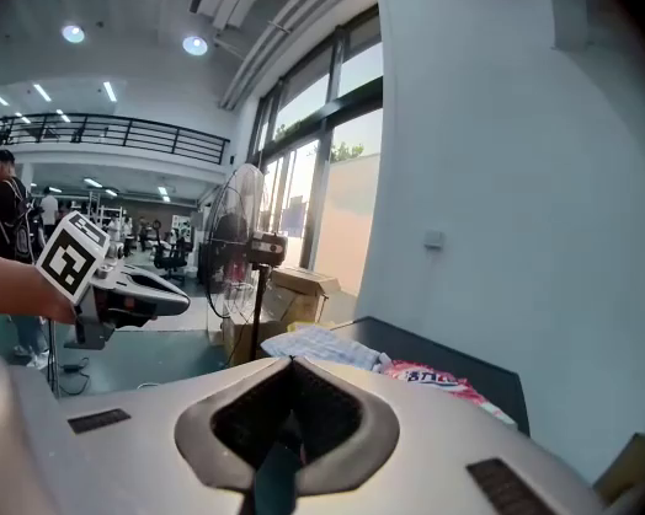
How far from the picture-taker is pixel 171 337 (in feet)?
4.49

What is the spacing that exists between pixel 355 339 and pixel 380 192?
880 mm

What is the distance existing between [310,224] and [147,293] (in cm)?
197.0

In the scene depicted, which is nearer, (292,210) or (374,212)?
(374,212)

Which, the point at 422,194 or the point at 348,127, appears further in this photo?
the point at 348,127

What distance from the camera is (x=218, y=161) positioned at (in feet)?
13.63

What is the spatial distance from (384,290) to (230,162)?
4430mm

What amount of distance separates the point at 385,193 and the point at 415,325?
2.446ft

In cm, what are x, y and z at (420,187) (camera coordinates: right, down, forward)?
(52.5, -37.2, 93.0)

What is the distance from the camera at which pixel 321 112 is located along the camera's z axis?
1.92 meters

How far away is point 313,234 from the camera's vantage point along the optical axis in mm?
2046

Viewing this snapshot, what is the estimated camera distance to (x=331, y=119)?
6.237 ft

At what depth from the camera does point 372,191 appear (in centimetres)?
155.5

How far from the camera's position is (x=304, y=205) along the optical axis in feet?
7.17

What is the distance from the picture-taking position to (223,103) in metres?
3.79

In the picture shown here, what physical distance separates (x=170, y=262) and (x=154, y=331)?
182.8 centimetres

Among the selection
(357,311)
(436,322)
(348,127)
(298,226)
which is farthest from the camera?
(298,226)

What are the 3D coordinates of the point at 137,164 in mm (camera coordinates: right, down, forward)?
(-4171, -2294, 2813)

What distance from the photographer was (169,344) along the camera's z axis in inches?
49.59

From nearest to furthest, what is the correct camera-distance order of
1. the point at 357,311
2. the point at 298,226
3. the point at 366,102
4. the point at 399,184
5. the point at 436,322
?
the point at 436,322 → the point at 399,184 → the point at 357,311 → the point at 366,102 → the point at 298,226

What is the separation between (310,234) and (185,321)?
179.7cm

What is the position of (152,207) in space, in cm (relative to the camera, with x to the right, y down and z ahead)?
(-482.8, -155.8, 396.7)

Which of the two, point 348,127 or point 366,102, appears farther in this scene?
point 348,127
